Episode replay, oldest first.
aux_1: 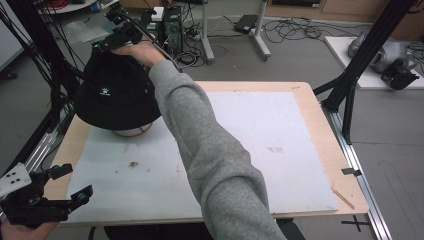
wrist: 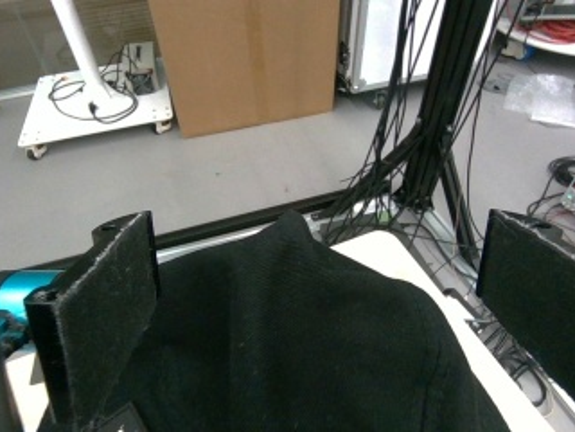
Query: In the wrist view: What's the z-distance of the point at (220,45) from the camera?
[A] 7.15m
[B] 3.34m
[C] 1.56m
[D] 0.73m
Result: [C]
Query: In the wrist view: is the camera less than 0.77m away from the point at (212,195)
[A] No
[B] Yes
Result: [A]
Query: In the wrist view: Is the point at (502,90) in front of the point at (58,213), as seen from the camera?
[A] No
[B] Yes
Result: [A]
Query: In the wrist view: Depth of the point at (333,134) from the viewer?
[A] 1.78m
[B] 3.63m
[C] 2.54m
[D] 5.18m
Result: [A]
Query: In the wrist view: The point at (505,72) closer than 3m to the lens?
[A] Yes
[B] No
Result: [A]
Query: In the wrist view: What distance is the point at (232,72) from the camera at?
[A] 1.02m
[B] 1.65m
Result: [B]
